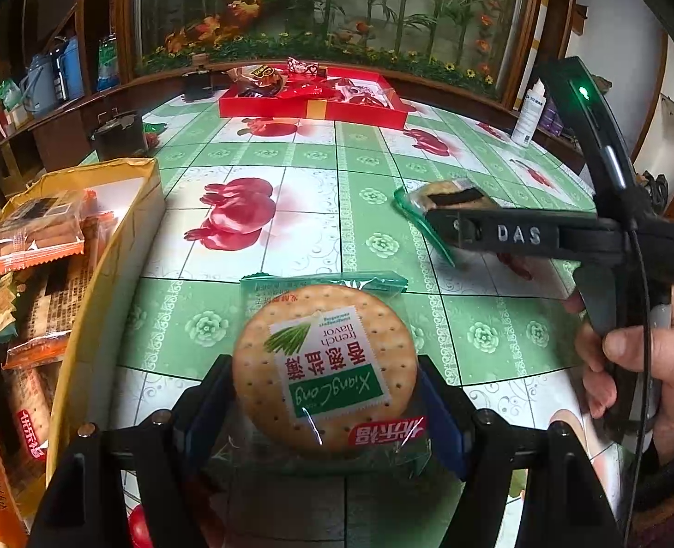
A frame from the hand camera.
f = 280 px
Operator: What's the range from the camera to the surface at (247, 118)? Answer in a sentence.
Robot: The camera's distance to the surface at (247, 118) comes out to 334 millimeters.
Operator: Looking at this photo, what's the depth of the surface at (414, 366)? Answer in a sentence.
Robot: Seen from the camera, the surface at (414, 366) lies at a depth of 105 millimeters.
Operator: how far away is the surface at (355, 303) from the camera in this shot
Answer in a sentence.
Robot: Relative to the camera, the surface at (355, 303) sits at a depth of 124 millimeters.
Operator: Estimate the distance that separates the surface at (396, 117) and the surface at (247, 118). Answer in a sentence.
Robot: The surface at (247, 118) lies at a distance from the surface at (396, 117) of about 206 millimeters.
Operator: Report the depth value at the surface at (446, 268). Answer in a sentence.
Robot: The depth of the surface at (446, 268) is 182 millimeters.
